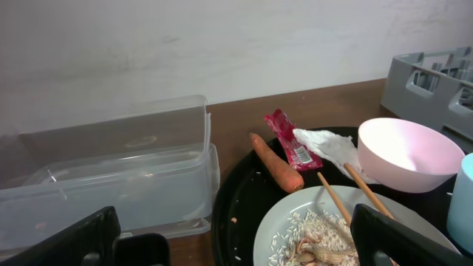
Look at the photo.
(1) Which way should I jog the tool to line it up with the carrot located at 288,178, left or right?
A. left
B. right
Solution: B. right
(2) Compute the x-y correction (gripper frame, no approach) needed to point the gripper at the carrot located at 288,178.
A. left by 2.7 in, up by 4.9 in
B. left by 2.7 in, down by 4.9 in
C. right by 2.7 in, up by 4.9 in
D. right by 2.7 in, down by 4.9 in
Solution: D. right by 2.7 in, down by 4.9 in
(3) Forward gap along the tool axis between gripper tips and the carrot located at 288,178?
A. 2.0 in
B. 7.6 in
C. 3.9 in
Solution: B. 7.6 in
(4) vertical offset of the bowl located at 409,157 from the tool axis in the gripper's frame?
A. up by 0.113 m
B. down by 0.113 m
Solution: B. down by 0.113 m
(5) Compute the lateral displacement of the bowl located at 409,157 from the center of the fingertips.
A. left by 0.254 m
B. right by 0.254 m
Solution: B. right by 0.254 m
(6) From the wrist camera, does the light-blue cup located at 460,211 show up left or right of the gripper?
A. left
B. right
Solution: B. right
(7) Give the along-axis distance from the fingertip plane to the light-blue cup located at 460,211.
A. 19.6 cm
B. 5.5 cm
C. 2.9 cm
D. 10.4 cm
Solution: D. 10.4 cm
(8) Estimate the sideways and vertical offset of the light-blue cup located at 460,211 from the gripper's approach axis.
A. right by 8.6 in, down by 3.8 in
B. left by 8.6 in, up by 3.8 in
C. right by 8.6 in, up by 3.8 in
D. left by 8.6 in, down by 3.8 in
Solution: A. right by 8.6 in, down by 3.8 in
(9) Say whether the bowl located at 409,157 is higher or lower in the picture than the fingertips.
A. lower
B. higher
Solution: B. higher
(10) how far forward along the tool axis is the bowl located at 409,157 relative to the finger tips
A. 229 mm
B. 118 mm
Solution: A. 229 mm
